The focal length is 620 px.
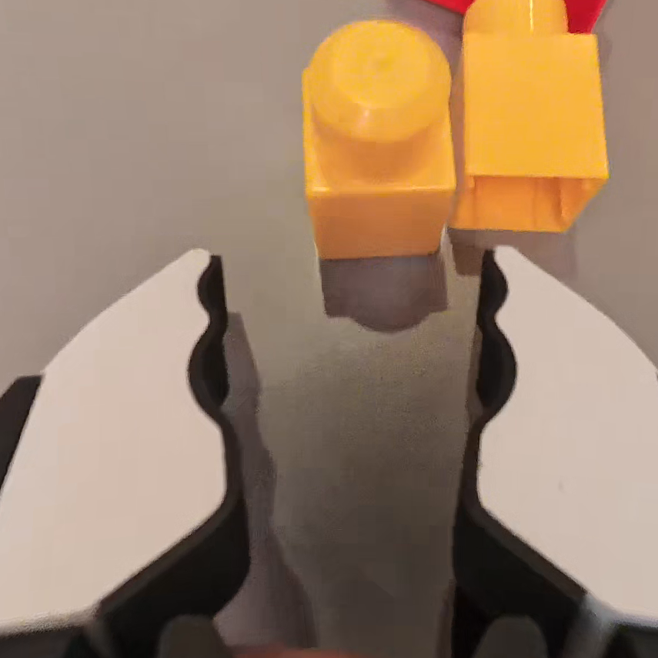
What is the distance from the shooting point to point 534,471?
7.6 centimetres

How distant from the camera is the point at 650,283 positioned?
157 mm

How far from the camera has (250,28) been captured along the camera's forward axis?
182 mm

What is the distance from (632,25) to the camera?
174 mm

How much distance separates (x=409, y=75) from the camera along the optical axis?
4.29 inches

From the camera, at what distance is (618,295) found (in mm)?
157

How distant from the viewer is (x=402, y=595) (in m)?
0.144
